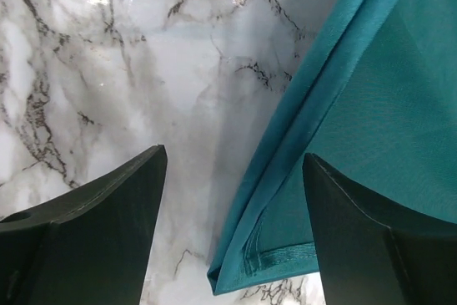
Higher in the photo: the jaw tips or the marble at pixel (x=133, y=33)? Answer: the marble at pixel (x=133, y=33)
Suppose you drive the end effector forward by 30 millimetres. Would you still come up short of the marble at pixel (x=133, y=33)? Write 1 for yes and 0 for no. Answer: 1
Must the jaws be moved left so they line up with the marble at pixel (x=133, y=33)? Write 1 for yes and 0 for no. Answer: 1
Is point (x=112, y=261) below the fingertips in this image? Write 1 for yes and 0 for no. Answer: 1
